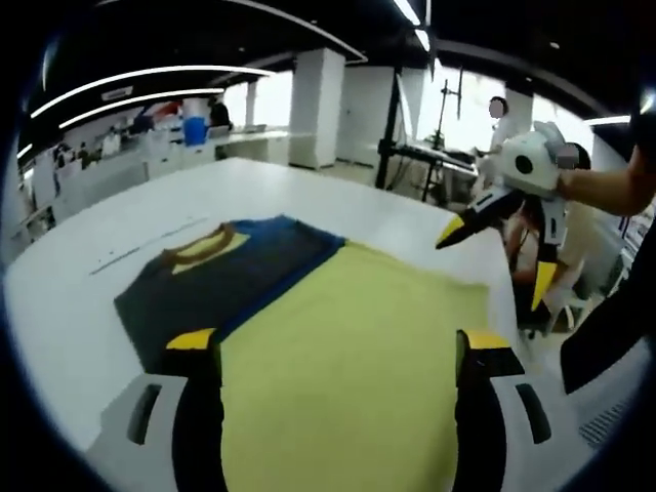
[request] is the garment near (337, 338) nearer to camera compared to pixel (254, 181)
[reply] Yep
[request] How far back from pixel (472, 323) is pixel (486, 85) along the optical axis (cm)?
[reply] 233.4
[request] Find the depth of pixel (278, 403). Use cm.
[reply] 13.7
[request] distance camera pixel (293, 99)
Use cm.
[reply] 361.6
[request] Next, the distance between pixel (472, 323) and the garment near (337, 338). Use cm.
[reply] 16.6
